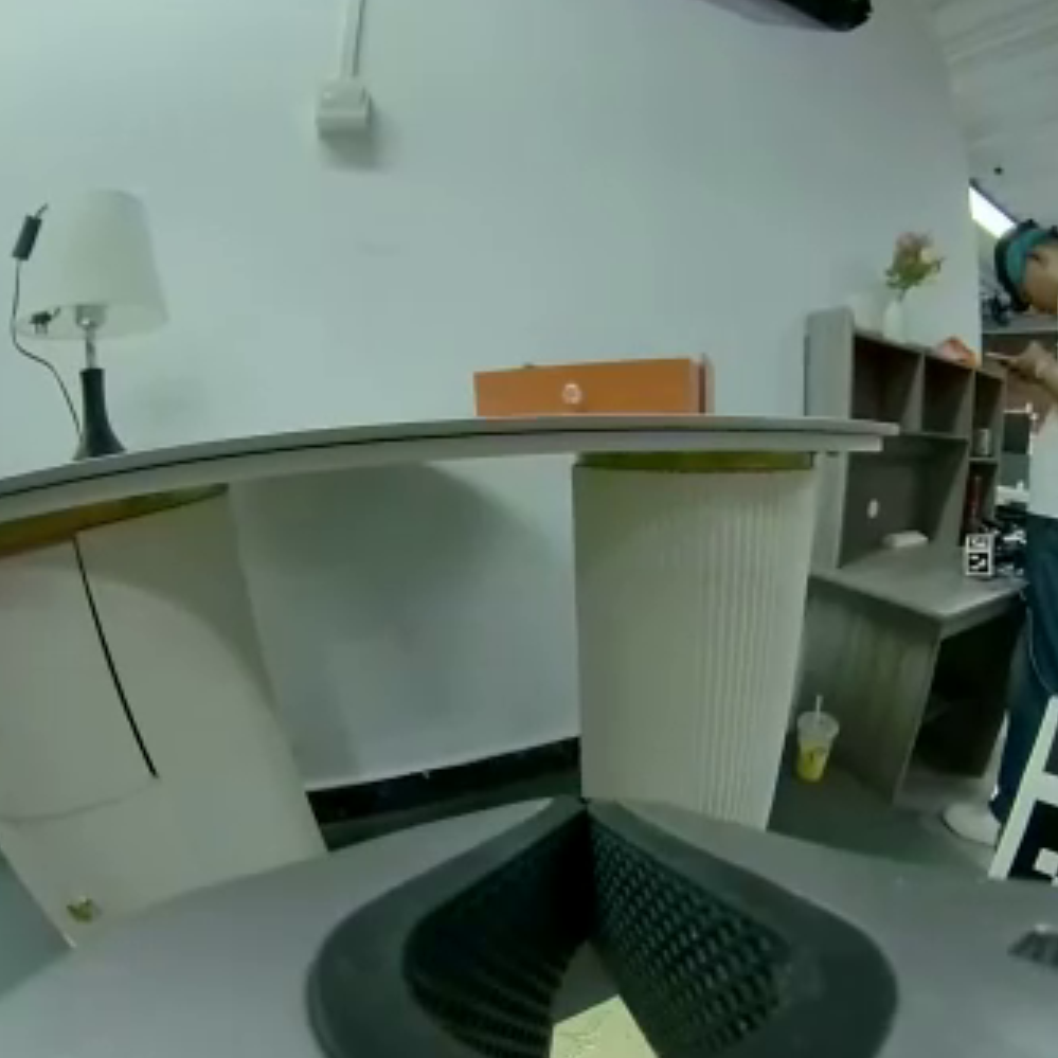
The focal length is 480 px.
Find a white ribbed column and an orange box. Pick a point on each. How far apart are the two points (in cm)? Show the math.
White ribbed column: pixel (691, 548), depth ≈ 43.9 cm
Orange box: pixel (605, 386), depth ≈ 45.7 cm
Difference across the image ≈ 18.0 cm
Depth difference = 45.7 - 43.9 = 1.8 cm
Distance = √(difference across the image² + depth difference²) = √(18.0² + 1.8²) = 18.1 cm
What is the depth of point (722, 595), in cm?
45.1
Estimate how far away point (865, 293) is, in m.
1.033
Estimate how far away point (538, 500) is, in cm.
87.3
